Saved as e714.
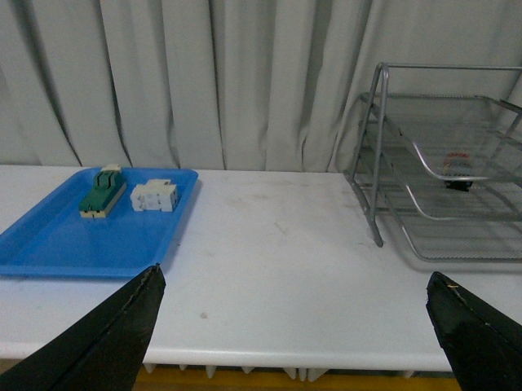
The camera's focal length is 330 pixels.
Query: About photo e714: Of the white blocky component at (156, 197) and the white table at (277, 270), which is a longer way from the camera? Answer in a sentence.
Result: Between the white blocky component at (156, 197) and the white table at (277, 270), the greater distance from the camera belongs to the white blocky component.
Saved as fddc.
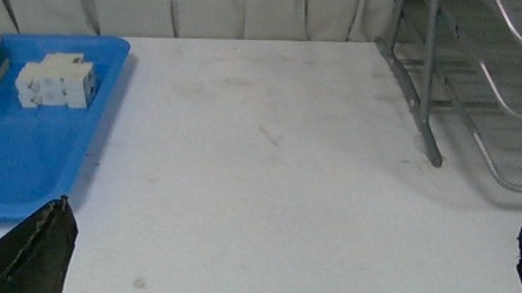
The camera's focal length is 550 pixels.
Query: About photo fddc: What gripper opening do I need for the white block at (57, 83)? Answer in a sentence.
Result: Side to side, the width of the white block at (57, 83) is about 83 millimetres.
